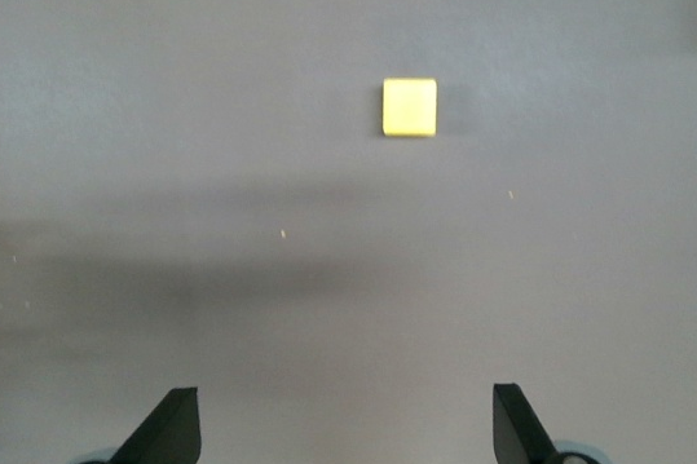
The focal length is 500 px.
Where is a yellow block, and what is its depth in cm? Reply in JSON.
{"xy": [409, 100], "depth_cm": 47.2}
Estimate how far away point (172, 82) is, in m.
0.521
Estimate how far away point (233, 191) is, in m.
0.539
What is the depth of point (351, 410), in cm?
57.8
